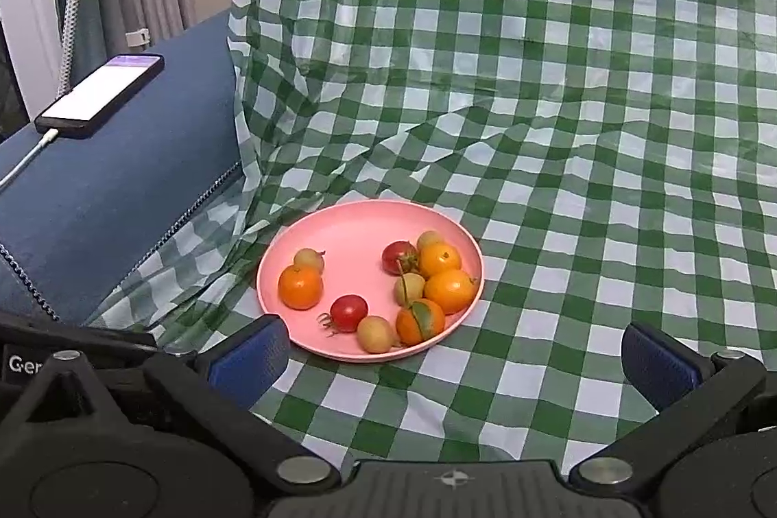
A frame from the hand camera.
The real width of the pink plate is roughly 20cm.
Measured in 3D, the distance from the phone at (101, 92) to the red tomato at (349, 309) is 33cm.
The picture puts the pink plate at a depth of 50cm.
